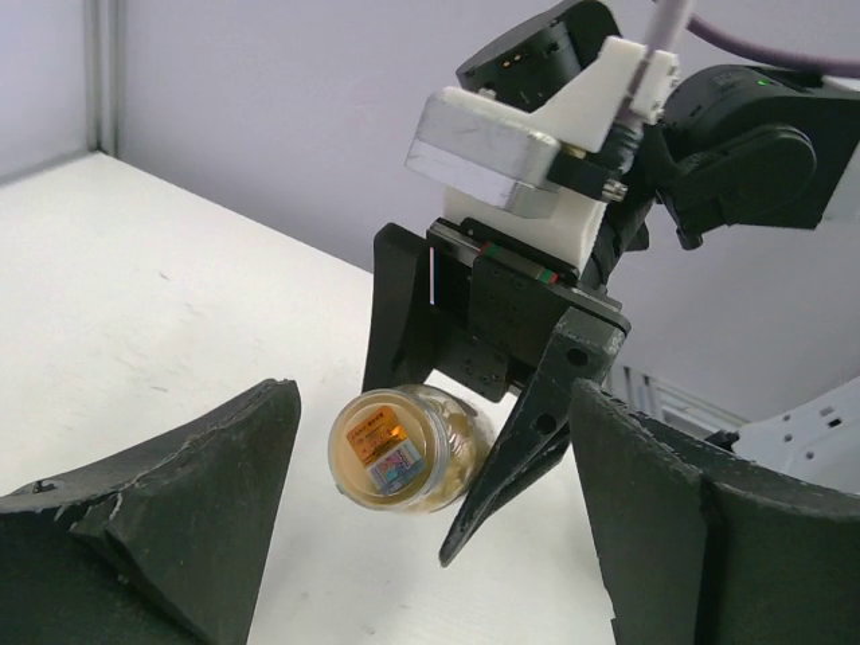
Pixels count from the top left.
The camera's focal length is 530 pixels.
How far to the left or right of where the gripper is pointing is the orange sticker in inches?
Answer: Left: 0.6 in.
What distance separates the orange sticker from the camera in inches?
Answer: 6.8 in.
